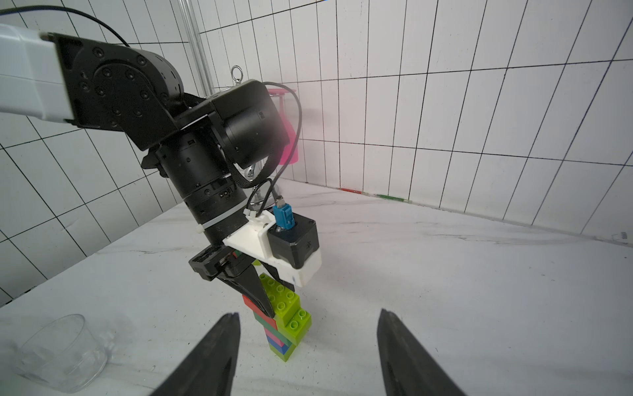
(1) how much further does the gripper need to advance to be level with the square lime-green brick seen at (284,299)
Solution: 13.0 centimeters.
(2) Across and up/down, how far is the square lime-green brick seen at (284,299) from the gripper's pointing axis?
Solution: Left 3.1 centimeters; down 13.8 centimeters.
